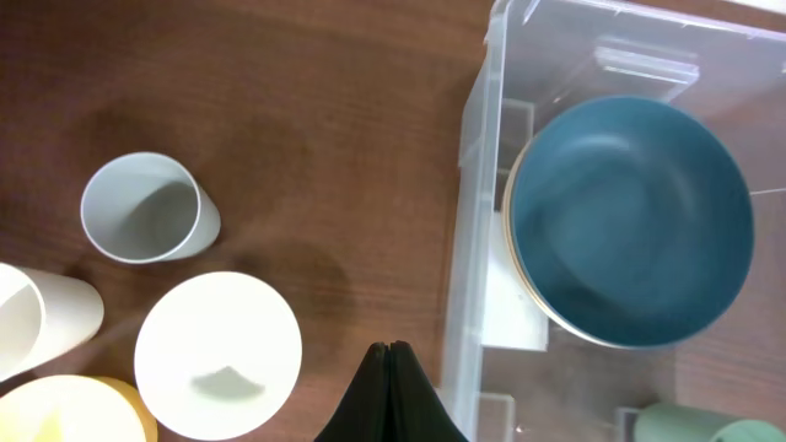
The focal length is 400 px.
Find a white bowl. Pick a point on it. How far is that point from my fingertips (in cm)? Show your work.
Where the fingertips would meet: at (390, 363), depth ~ 9.5 cm
White bowl: at (219, 345), depth ~ 33.7 cm
Forward = object depth - fingertip depth = 33.7 - 9.5 = 24.2 cm
Right of the fingertips ~ -14.8 cm
Down from the fingertips ~ 7.1 cm
Distance = sqrt(forward**2 + right**2 + down**2) = sqrt(24.2**2 + (-14.8)**2 + 7.1**2) = 29.2 cm
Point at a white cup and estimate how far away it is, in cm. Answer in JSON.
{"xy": [151, 220], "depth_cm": 34.0}
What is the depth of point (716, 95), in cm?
37.1
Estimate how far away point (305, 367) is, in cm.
34.4
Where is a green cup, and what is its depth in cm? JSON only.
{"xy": [669, 422], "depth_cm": 32.1}
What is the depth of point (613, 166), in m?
0.359
